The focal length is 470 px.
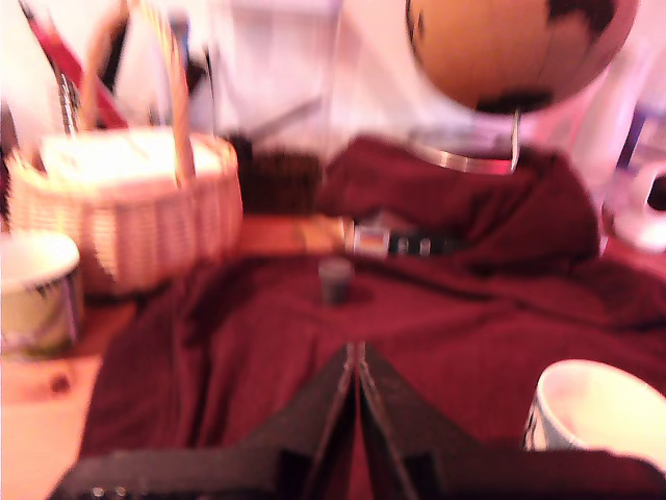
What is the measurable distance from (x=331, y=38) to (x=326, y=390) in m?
0.622

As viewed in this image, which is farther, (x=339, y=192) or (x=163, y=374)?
(x=339, y=192)

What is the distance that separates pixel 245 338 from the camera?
418 millimetres

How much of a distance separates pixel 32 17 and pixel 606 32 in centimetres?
64.4

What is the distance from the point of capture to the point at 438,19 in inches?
20.23

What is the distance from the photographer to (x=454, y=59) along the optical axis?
52.1 centimetres

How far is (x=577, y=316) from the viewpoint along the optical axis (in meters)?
0.496

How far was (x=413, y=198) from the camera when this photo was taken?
1.640 ft

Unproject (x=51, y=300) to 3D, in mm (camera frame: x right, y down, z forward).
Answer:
(-216, 35, 358)

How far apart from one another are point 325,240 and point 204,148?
18.6 cm

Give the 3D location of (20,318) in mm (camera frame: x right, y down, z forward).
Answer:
(-232, 47, 347)

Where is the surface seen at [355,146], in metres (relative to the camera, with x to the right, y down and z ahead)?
(0.022, -0.123, 0.536)

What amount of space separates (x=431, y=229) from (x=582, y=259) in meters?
0.176

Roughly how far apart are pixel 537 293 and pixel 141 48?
53.9 cm

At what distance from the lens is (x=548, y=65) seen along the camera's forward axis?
494 millimetres

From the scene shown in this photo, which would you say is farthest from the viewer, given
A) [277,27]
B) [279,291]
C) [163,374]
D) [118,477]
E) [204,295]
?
[277,27]

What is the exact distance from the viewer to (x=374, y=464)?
99 mm

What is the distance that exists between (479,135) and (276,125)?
0.289m

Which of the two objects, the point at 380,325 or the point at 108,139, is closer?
the point at 380,325

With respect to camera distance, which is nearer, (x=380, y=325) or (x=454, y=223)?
(x=380, y=325)

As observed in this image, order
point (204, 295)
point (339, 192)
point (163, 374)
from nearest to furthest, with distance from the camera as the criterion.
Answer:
point (163, 374)
point (204, 295)
point (339, 192)

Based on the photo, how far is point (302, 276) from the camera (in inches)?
20.31

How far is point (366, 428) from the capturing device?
0.348ft
